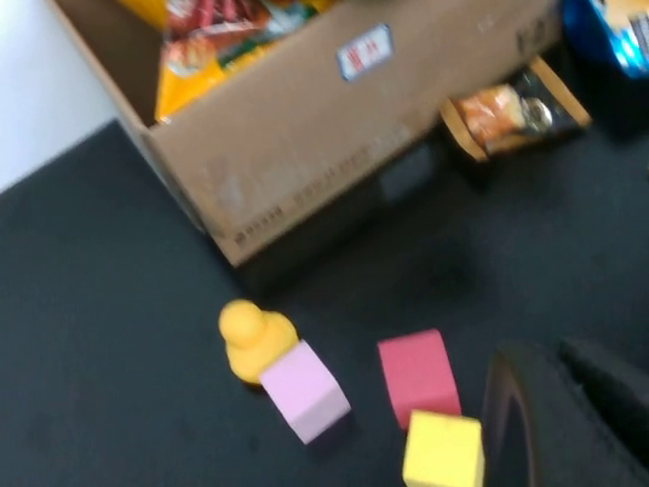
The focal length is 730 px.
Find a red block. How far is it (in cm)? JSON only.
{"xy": [419, 376], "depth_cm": 40.7}
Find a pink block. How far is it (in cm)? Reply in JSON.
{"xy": [304, 391], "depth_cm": 41.6}
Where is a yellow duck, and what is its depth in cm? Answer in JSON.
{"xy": [256, 339], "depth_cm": 45.2}
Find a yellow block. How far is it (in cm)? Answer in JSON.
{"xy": [443, 452], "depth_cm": 39.6}
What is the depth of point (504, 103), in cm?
50.8
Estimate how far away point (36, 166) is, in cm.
65.2
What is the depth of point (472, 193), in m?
0.501
